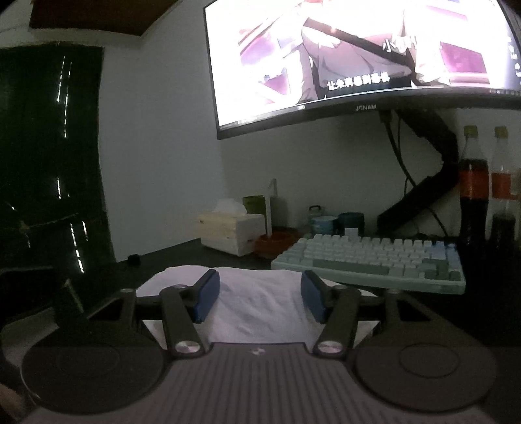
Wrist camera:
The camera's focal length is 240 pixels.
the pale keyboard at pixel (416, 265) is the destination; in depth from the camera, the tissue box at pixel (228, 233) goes closer
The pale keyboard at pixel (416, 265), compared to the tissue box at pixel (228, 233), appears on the right side in the image.
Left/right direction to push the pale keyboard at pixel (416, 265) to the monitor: left.
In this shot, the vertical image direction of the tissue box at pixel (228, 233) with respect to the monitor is down.
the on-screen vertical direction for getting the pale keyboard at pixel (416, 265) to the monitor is up
